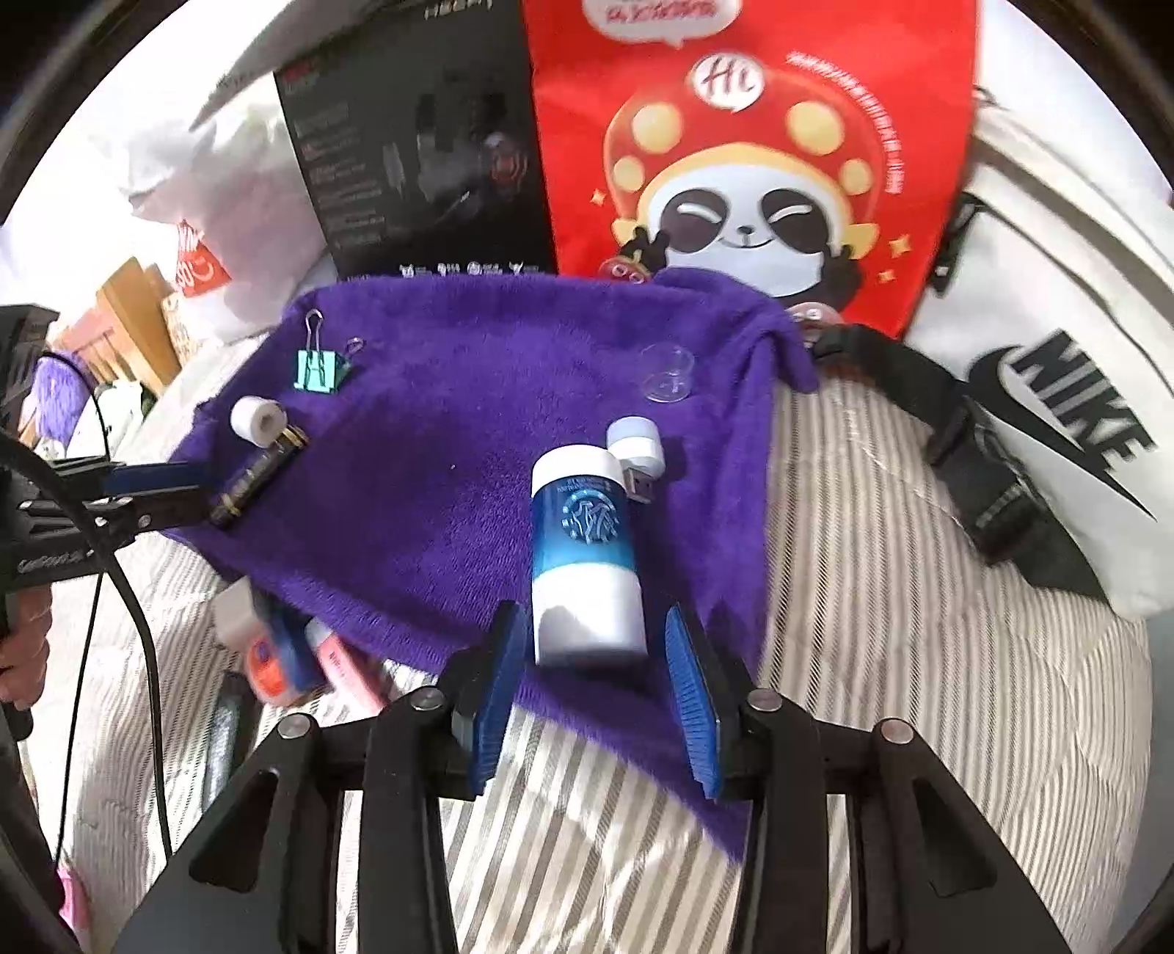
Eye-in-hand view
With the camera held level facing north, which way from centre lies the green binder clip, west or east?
West
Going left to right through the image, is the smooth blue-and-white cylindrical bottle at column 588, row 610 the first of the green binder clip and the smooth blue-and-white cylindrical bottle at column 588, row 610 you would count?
No
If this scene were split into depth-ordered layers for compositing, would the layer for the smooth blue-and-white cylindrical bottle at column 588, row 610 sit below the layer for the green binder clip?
No
